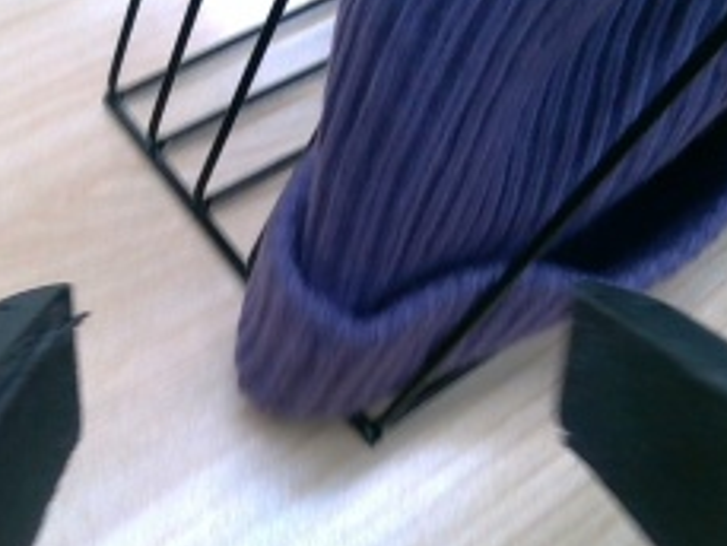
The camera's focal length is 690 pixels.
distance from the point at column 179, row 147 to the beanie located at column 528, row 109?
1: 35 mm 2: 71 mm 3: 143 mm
3
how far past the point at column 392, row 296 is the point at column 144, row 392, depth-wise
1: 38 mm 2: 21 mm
1
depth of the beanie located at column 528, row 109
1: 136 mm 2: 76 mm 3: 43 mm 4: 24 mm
1
